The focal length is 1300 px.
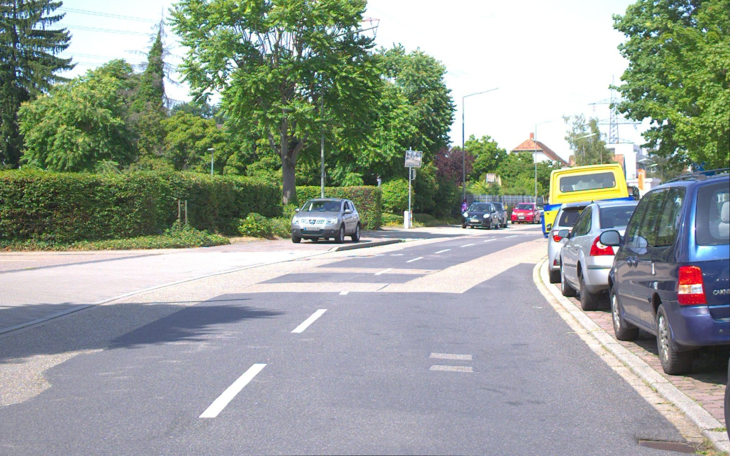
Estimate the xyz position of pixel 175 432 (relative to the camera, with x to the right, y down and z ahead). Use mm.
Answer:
(-1184, 1314, 8223)

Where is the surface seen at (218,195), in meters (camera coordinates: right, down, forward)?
(-5.21, -0.98, 46.92)

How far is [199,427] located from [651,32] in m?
46.6

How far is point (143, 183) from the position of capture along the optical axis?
41.0 metres

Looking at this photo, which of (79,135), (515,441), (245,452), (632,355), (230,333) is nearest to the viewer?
(245,452)

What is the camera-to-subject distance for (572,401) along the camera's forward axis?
9901 millimetres

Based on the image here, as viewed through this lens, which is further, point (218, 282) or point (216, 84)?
point (216, 84)

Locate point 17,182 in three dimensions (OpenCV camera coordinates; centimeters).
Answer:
(-1028, -121, 3882)

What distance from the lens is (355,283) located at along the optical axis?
22.7m

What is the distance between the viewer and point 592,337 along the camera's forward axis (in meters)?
14.3

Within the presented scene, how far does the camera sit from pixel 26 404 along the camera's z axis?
9.45 metres

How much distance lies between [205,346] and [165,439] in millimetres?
4927

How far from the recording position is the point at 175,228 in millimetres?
41383

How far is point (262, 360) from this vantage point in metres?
11.8

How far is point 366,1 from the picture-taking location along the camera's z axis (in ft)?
179

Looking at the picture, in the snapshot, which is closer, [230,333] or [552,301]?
[230,333]

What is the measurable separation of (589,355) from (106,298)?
928 centimetres

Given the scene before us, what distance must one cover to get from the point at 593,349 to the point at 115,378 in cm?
505

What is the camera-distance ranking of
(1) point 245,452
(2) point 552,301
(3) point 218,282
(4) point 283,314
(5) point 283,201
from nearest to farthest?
(1) point 245,452
(4) point 283,314
(2) point 552,301
(3) point 218,282
(5) point 283,201

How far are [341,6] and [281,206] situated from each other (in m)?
8.69

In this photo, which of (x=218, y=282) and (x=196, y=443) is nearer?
(x=196, y=443)

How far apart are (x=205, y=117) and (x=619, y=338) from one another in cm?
6623

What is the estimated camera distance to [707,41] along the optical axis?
4376 cm
